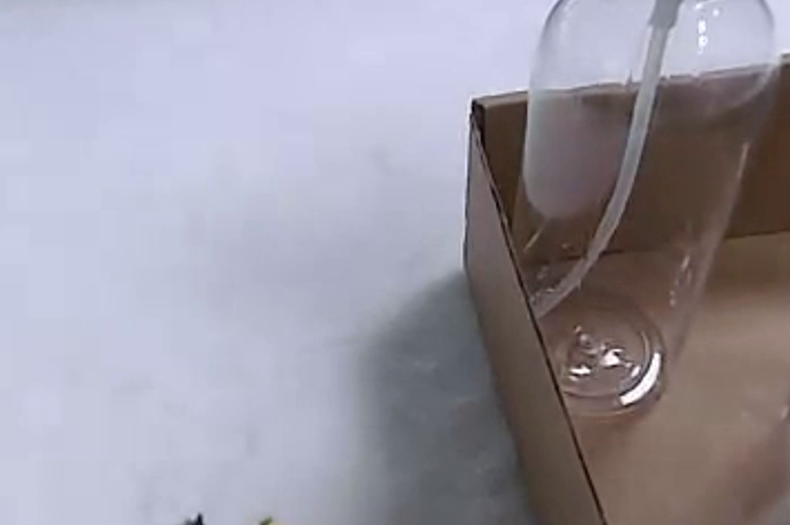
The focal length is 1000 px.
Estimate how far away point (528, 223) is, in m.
0.203
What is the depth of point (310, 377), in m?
0.244
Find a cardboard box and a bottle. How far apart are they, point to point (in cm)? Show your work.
Cardboard box: at (626, 497), depth ≈ 21.3 cm
Bottle: at (657, 58), depth ≈ 16.6 cm
Offset in the image plane ≈ 7.9 cm
Depth offset = 21.3 - 16.6 = 4.7 cm
Distance = √(offset in the image plane² + depth offset²) = √(7.9² + 4.7²) = 9.2 cm
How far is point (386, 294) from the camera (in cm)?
25.7
